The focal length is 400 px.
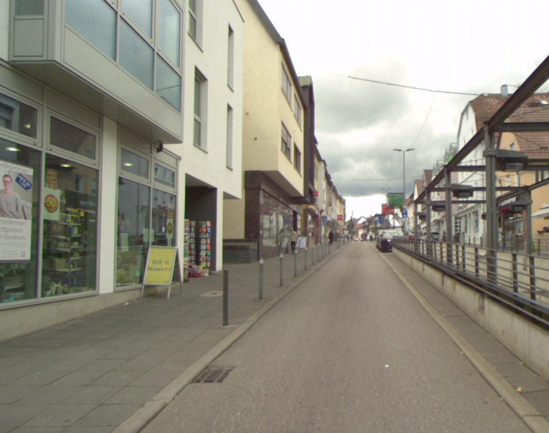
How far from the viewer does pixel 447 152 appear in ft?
184

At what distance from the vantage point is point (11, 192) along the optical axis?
6457 mm

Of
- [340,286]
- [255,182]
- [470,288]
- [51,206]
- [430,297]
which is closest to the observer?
[470,288]

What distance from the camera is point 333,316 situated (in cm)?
759

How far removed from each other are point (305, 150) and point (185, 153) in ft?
58.0

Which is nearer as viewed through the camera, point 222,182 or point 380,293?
point 380,293

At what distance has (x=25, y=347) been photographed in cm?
638

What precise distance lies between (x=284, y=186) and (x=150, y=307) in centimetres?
1565

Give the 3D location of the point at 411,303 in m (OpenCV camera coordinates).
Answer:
(2.89, 1.82, 7.94)

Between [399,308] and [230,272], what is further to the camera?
[230,272]

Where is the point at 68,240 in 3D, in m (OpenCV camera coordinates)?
(-3.43, 0.44, 7.77)

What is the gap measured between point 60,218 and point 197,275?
6217 millimetres

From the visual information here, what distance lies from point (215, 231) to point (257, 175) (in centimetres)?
638

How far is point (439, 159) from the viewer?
6369 centimetres

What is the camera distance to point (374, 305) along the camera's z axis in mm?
8002

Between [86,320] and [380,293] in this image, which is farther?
[380,293]

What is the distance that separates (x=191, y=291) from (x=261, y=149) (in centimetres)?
1064

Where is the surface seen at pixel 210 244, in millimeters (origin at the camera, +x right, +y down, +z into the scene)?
(-1981, 965, 14190)

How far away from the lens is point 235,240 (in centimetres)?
2007

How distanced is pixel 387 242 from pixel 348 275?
41.1 ft

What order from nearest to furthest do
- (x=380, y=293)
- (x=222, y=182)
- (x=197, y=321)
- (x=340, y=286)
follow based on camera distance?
1. (x=197, y=321)
2. (x=380, y=293)
3. (x=340, y=286)
4. (x=222, y=182)

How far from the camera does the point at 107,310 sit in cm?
839

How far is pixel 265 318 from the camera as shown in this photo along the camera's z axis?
7.94m
